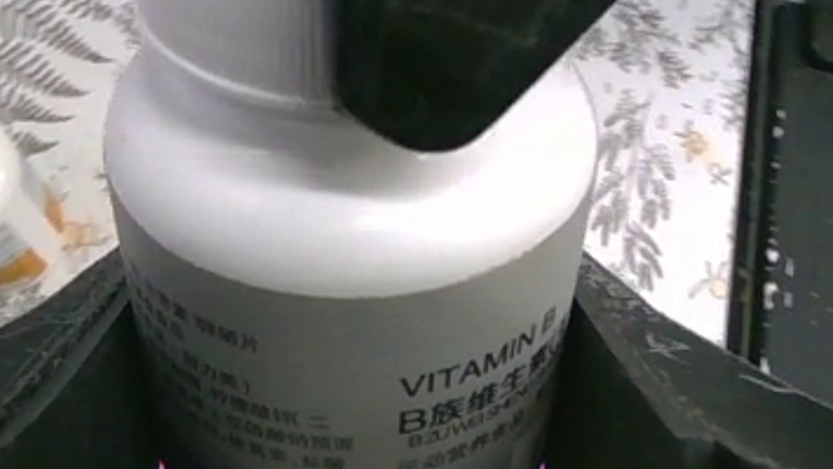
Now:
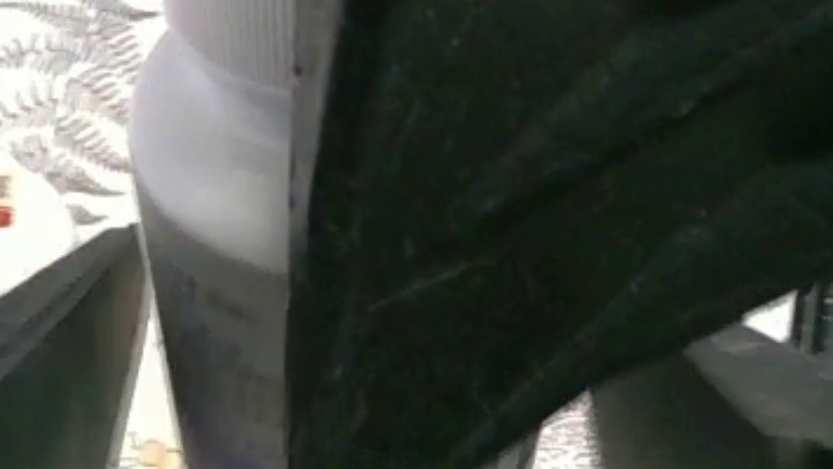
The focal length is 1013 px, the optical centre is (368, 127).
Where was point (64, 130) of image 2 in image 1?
[3, 58]
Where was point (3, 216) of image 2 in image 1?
out of view
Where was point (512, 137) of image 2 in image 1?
moved
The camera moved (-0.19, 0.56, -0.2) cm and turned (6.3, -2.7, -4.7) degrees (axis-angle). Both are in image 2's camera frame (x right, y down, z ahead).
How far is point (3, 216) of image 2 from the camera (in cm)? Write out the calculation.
In image 1: out of view, so can't triangulate
Depth ~ 31.0 cm
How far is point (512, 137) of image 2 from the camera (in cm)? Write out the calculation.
In image 1: it moved, so can't triangulate
Depth ~ 7.3 cm
